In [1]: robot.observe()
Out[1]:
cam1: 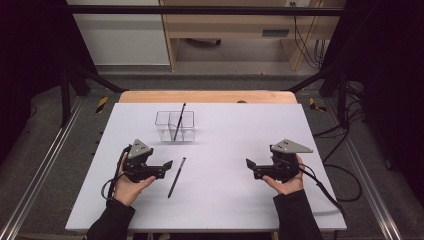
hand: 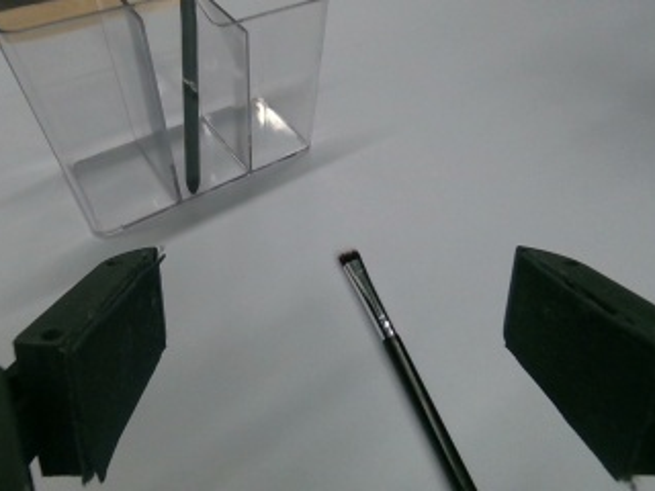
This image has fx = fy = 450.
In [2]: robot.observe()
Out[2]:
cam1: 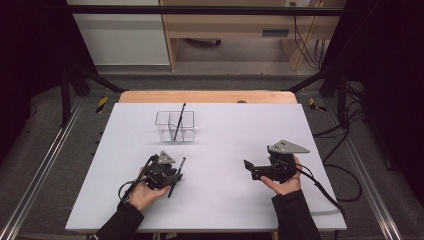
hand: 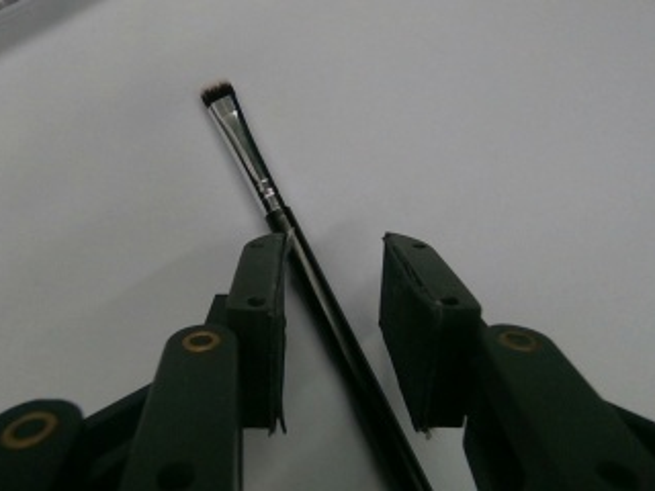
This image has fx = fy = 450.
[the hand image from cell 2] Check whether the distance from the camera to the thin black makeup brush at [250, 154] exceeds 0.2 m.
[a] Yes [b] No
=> [b]
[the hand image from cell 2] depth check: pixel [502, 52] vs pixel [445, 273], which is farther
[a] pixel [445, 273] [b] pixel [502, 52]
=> [b]
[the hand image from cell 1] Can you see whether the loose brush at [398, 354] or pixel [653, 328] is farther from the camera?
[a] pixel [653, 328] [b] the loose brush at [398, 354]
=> [b]
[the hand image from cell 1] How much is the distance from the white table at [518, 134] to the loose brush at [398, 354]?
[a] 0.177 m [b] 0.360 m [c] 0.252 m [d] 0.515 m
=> [a]
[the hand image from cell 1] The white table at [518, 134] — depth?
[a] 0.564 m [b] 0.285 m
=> [b]
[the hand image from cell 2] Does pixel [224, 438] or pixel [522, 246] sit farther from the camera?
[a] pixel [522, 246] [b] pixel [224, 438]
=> [a]
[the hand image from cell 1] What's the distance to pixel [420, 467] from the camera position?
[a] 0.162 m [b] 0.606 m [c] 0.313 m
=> [a]
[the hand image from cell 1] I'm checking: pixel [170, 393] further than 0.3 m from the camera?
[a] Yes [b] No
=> [b]
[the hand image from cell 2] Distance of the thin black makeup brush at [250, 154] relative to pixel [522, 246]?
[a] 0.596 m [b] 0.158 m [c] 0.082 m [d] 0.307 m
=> [c]
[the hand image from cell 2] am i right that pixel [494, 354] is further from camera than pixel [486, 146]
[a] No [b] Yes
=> [a]
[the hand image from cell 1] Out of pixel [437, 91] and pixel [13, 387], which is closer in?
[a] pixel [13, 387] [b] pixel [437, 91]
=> [a]
